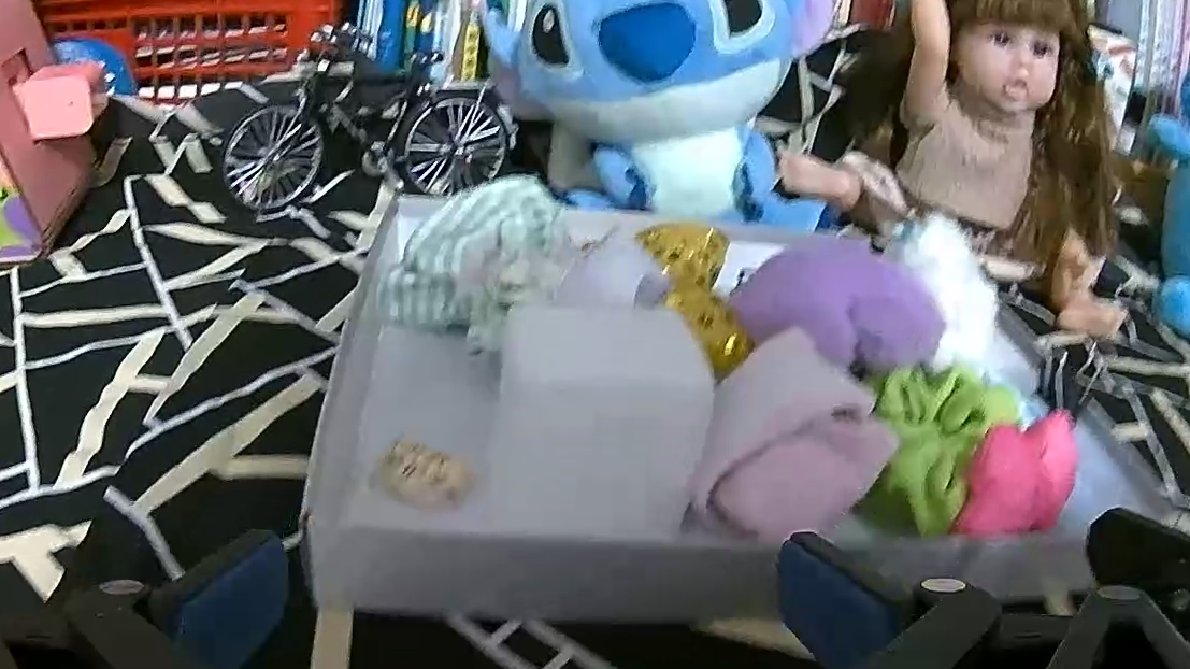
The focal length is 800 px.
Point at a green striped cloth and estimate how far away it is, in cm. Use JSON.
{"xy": [468, 258], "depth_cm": 32.0}
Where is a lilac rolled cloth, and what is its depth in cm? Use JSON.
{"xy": [788, 443], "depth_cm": 22.8}
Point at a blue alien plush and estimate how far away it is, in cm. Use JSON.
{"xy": [649, 67], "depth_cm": 37.8}
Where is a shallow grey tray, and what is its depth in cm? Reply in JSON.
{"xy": [433, 567], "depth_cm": 20.5}
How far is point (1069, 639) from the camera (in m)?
0.070
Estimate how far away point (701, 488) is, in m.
0.237
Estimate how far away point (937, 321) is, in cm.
28.8
